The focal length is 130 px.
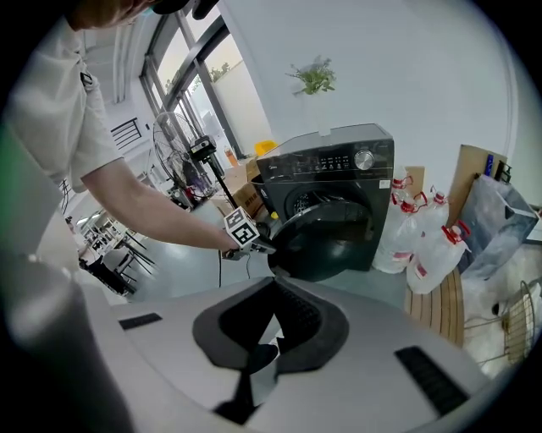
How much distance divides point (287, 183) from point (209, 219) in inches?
80.71

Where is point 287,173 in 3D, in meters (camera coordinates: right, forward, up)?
(0.063, 0.550, 0.190)

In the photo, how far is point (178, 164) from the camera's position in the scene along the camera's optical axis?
99.45 inches

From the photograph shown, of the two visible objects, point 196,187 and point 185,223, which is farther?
point 196,187

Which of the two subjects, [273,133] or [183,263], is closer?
[273,133]

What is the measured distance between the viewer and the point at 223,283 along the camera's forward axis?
1102mm

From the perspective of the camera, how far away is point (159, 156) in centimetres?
283.9

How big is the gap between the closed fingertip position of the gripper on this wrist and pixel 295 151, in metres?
0.478

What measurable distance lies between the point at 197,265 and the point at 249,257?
746mm

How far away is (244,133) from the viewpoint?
167.4cm

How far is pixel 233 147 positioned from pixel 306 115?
4.696 feet

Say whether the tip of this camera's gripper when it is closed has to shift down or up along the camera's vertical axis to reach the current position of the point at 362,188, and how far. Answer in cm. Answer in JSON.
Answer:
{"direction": "up", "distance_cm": 15.8}

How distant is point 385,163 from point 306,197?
346 millimetres

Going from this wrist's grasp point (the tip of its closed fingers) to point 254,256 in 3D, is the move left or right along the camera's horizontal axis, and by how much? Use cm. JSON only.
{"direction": "left", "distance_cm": 17.8}

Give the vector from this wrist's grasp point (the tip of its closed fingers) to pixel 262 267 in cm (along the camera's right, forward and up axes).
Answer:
(-8.5, 99.2, -40.3)

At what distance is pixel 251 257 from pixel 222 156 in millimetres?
1966

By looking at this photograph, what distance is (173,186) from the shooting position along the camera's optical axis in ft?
10.697

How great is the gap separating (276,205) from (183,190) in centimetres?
321.6

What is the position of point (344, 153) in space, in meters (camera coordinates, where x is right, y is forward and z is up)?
(0.235, 0.369, 0.210)

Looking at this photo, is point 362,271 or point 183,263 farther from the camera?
point 183,263

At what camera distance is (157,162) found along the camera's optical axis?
10.267 feet

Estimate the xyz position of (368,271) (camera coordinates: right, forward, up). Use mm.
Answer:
(662, 729, -384)

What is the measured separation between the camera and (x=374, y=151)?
31.5 centimetres

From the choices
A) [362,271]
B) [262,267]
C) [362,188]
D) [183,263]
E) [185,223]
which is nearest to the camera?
[185,223]

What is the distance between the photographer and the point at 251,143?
1741 millimetres

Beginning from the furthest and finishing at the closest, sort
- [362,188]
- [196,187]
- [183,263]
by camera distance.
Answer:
[196,187] → [183,263] → [362,188]

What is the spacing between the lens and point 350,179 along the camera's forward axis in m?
0.416
